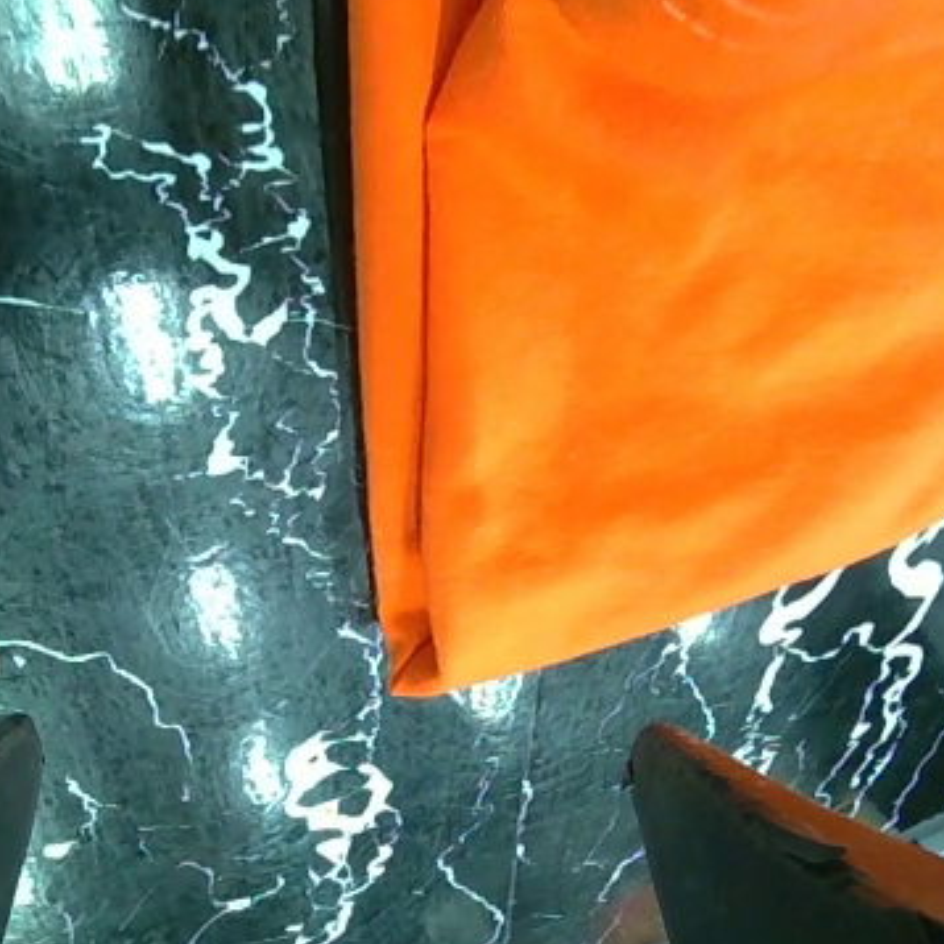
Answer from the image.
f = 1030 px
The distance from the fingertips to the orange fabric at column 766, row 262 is 102 mm.
